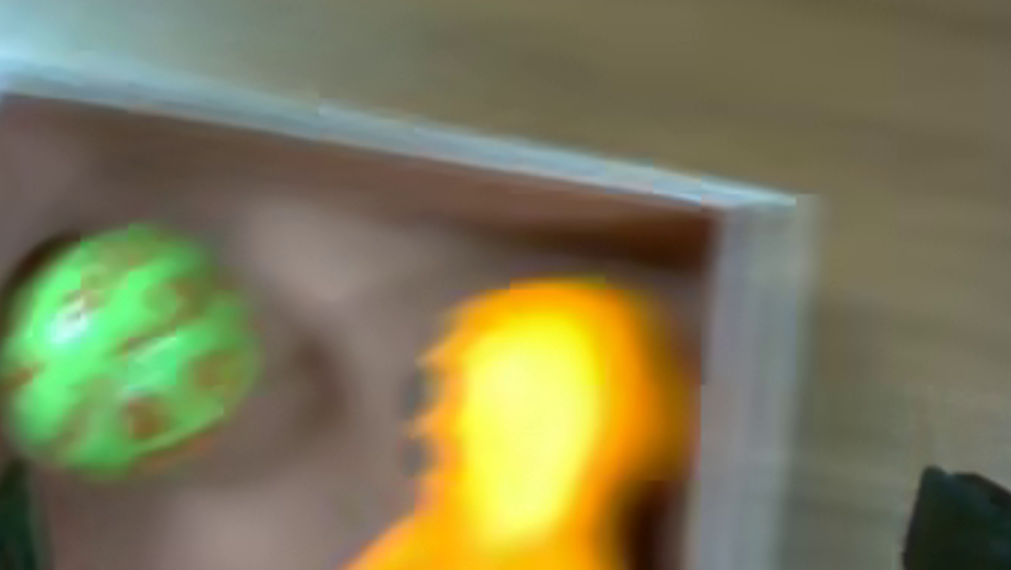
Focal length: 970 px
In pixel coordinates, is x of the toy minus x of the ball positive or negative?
positive
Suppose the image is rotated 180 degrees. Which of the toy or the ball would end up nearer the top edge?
the toy
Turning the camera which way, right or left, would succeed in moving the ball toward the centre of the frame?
left
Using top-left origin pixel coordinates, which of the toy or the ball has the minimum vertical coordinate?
the ball
